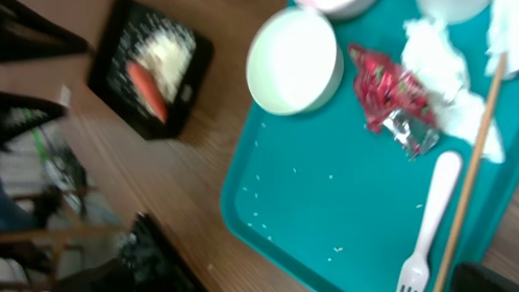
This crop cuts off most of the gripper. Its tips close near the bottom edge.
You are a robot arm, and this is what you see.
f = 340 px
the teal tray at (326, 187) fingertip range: 29.6 cm
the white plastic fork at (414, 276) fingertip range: 27.1 cm
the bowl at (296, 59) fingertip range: 36.0 cm
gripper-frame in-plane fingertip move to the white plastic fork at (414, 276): right: 11.6 cm / down: 17.1 cm
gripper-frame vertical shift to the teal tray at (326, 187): down: 12.5 cm
